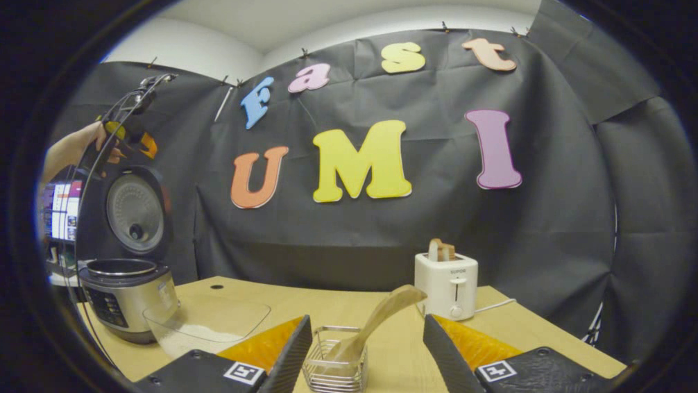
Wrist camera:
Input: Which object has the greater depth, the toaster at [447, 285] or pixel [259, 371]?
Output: The toaster at [447, 285]
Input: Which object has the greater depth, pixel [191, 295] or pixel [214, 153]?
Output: Pixel [214, 153]
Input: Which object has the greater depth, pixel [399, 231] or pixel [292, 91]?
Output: Pixel [292, 91]
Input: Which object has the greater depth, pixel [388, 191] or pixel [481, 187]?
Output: Pixel [388, 191]
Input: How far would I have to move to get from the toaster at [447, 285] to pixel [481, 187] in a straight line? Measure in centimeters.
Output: About 37.1 centimetres
